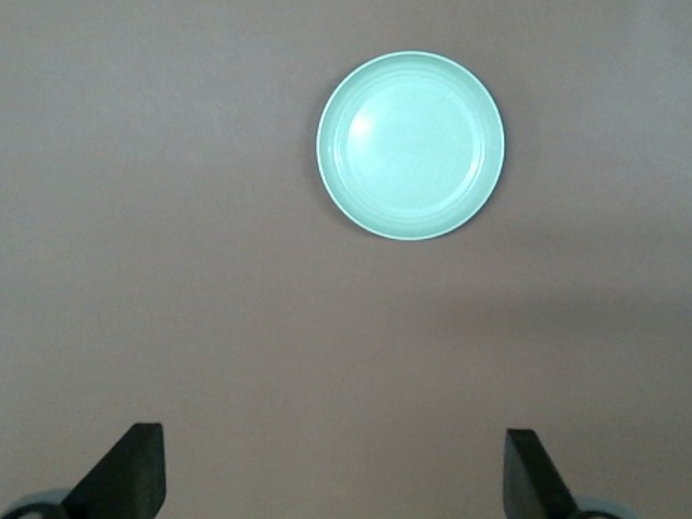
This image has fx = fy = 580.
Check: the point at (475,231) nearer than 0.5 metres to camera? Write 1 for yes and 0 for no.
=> 0
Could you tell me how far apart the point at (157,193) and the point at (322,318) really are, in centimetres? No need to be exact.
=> Roughly 24 centimetres in a straight line.
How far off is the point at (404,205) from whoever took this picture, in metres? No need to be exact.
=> I'd say 0.64 metres.
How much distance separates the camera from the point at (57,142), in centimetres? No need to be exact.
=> 66 centimetres or so.
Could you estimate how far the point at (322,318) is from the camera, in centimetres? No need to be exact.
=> About 68 centimetres.
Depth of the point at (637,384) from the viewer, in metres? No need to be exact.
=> 0.67 metres or so.
